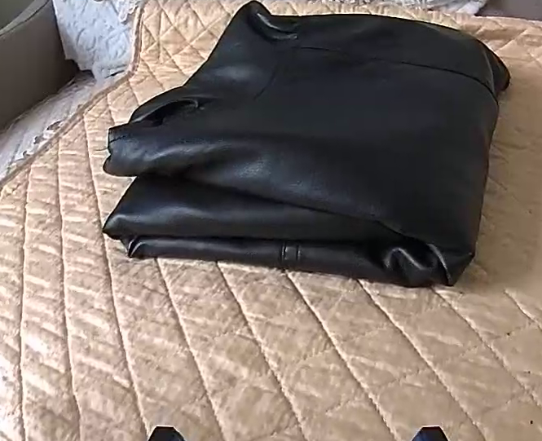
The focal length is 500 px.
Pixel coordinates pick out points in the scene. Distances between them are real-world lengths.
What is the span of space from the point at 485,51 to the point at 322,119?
0.177 metres

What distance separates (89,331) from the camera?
245mm

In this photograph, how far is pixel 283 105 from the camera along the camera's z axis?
27.6 cm

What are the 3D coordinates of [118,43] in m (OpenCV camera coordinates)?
(-0.207, -0.249, 0.640)

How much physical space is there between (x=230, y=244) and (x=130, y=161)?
0.074 m

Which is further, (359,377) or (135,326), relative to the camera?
(135,326)

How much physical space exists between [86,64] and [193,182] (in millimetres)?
521

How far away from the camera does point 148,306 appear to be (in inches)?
9.99

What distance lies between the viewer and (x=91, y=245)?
315mm

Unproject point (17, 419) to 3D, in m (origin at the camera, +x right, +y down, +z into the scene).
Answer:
(-0.124, 0.090, 0.206)

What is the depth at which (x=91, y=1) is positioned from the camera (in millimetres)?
636

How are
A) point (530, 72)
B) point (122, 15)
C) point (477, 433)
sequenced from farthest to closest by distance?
point (122, 15) > point (530, 72) > point (477, 433)

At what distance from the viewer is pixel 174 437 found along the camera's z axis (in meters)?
0.106

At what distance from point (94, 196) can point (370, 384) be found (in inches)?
10.25

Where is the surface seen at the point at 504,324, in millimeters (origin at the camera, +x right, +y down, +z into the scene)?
(107, 45, 208)

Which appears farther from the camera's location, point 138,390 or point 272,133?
point 272,133

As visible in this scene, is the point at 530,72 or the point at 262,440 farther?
the point at 530,72

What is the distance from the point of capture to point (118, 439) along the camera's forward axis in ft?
0.622

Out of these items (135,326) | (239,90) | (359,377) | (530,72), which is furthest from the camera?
(530,72)

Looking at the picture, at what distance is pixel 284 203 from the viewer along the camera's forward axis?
249 mm

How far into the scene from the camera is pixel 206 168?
0.259 meters

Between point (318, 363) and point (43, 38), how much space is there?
686 mm

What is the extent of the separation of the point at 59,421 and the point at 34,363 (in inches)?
1.81
